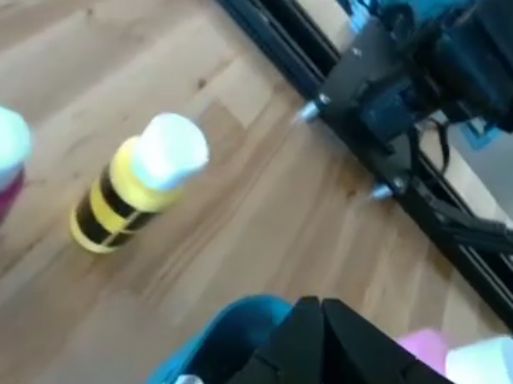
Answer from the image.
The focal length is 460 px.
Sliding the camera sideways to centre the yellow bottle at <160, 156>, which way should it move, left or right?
left
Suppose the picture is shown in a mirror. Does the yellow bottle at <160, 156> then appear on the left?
no
